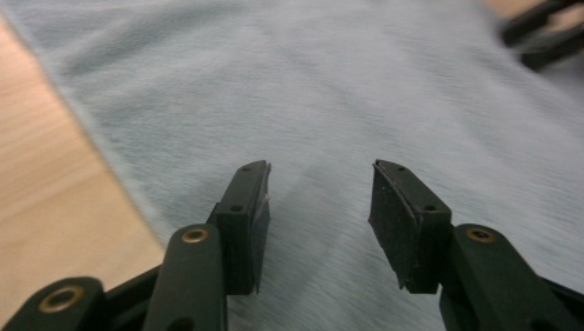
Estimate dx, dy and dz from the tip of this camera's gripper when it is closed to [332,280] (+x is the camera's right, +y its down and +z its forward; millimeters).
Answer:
(7, 42, 12)

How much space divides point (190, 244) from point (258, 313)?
0.151 ft

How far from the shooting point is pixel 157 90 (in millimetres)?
157

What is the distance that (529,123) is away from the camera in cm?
19.9

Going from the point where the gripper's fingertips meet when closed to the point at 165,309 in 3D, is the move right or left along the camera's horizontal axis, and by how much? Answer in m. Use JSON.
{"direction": "left", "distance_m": 0.033}

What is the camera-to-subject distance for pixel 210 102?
162 mm

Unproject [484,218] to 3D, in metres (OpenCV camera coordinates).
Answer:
(0.098, 0.027, 0.150)

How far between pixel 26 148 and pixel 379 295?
0.17 m

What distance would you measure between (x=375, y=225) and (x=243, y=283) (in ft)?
0.17

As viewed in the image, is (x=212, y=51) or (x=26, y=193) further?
(x=212, y=51)

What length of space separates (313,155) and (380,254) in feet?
0.19

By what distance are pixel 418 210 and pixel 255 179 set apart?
4.6 cm

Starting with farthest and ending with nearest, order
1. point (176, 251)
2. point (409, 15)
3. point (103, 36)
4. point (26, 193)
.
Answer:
point (409, 15)
point (103, 36)
point (26, 193)
point (176, 251)

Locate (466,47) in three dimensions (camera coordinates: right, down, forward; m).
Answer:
(0.141, -0.094, 0.238)

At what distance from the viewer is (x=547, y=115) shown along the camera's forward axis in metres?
0.21

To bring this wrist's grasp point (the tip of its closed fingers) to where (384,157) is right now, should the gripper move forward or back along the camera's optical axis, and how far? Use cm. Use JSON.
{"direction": "forward", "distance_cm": 5.2}

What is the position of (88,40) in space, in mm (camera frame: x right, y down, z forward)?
(-106, -66, 156)

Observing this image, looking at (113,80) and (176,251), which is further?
(113,80)

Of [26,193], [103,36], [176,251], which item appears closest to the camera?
[176,251]

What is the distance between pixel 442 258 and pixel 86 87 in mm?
171

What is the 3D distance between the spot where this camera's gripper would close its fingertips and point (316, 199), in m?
0.03

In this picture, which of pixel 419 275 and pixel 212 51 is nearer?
pixel 419 275

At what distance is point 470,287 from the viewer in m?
0.06

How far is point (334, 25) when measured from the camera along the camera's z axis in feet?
0.72

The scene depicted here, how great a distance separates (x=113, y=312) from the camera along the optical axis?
0.06 meters

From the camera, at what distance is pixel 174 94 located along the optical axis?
15.9cm

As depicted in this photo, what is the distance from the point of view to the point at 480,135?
0.18 meters
